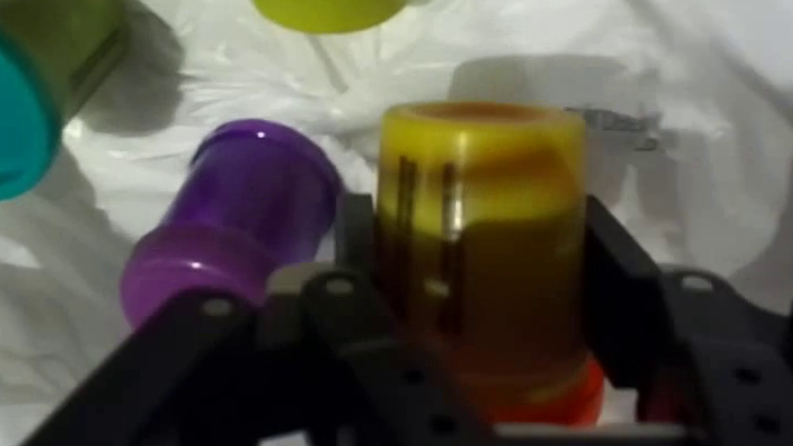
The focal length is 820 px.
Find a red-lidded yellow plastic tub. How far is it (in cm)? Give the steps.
Position in the image: (478, 196)
Opposite edges: (383, 271), (581, 258)
Apparent size = sqrt((581 - 383)^2 + (271 - 258)^2) = 198 px
Physical size: about 3.4 cm
Depth = focal length * physical size / apparent size = 820 * 3.4 / 198 = 14.1 cm
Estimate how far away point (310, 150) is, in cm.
23.0
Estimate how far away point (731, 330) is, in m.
0.11
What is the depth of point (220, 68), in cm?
22.5
